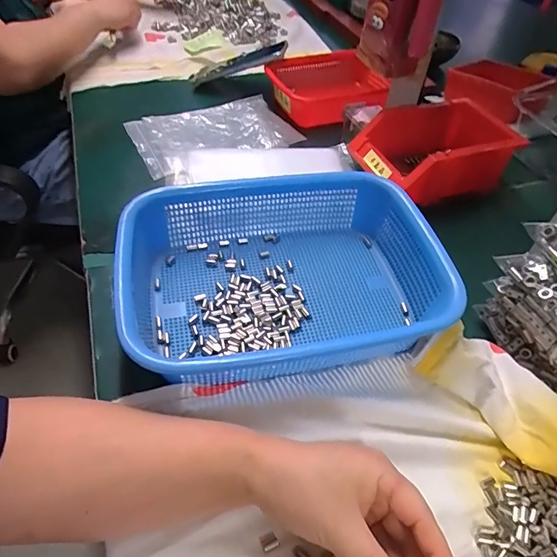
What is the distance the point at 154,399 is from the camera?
32.9cm

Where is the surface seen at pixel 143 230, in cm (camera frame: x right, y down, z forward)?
(-13.3, -4.8, 41.7)

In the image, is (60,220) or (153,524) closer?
(153,524)

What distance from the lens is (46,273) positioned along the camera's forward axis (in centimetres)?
120.7

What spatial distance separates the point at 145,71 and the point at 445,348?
70.6 cm

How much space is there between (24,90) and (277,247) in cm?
58.0

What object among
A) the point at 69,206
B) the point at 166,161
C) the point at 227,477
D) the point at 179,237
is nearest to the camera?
the point at 227,477

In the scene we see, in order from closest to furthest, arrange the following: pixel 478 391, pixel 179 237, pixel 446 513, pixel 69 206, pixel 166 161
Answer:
pixel 446 513 → pixel 478 391 → pixel 179 237 → pixel 166 161 → pixel 69 206

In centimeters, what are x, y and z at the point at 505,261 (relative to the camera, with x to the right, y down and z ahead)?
(19.9, -1.5, 36.9)

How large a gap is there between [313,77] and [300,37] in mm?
214

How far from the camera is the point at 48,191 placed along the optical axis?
0.859 m

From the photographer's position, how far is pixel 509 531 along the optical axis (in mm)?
302

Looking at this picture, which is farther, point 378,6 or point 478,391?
point 378,6

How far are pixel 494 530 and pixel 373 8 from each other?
0.550 m

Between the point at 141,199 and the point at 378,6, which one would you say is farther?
the point at 378,6

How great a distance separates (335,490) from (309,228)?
299 mm

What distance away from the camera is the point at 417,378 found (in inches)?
14.81

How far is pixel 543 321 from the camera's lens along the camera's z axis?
352 mm

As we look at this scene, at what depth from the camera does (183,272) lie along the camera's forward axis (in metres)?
0.434

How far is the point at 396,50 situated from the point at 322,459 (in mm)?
455

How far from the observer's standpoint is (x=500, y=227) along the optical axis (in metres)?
0.590

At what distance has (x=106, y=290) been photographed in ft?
1.335

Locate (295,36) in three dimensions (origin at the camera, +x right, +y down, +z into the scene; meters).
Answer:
(0.037, -0.514, 0.895)
